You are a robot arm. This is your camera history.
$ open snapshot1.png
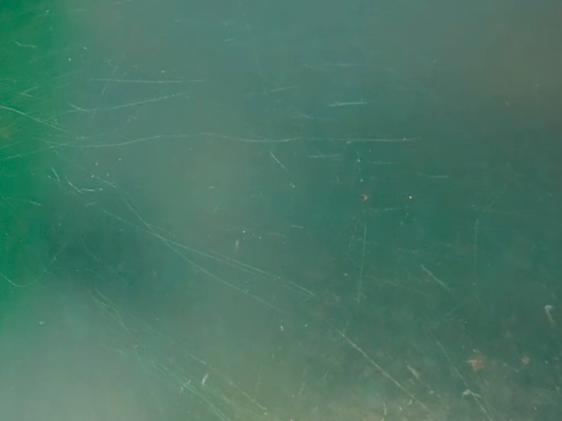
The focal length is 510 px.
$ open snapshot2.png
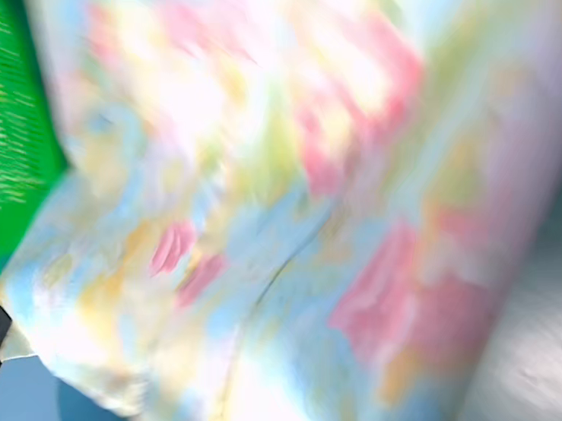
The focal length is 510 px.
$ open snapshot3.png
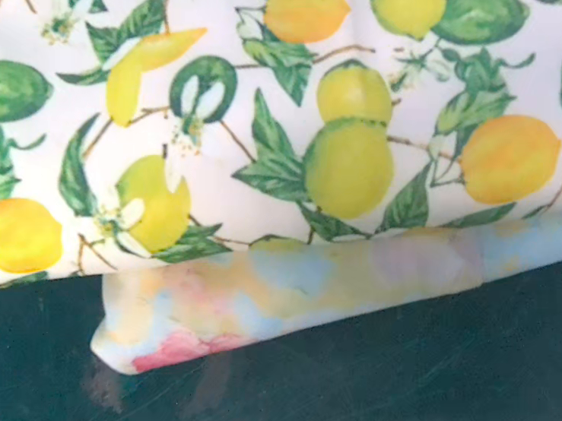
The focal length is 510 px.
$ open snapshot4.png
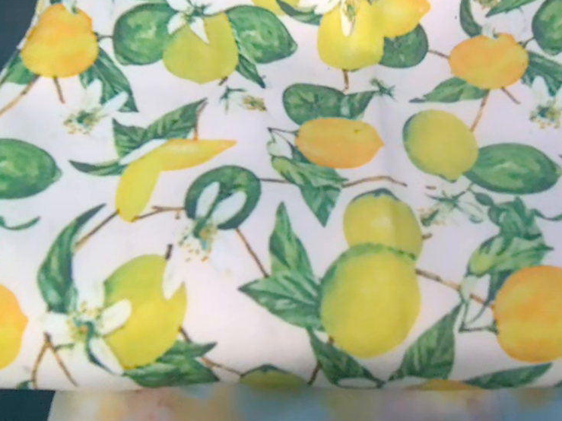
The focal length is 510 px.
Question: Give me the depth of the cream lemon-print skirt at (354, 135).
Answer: 14.1 cm

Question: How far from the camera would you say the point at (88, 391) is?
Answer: 13.8 cm

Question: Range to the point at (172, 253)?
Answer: 12.4 cm

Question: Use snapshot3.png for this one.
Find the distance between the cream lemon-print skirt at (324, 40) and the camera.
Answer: 13.9 cm

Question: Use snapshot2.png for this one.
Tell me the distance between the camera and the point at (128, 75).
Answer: 32.3 cm

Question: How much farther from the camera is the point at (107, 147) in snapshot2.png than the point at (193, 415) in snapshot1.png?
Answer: 10.3 cm

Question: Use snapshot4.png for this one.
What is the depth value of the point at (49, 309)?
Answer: 12.2 cm

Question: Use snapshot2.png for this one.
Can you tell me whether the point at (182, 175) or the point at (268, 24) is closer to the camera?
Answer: The point at (268, 24)

